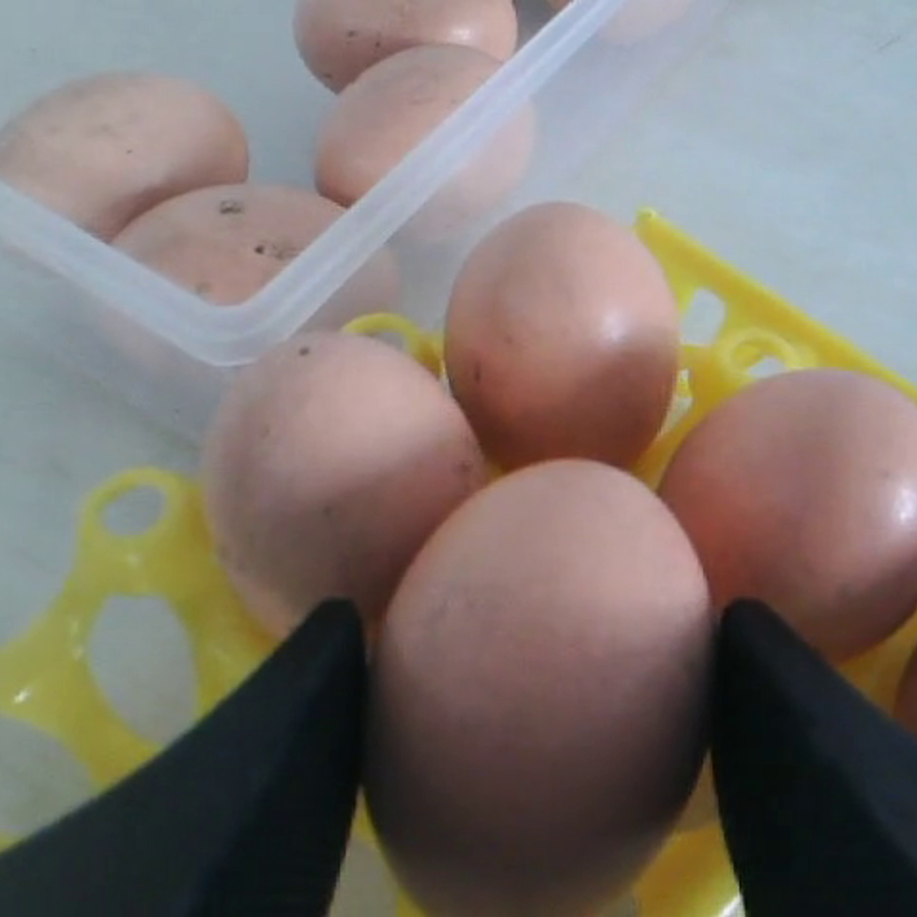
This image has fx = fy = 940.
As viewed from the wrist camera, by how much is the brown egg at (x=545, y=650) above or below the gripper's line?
Up 2 cm.
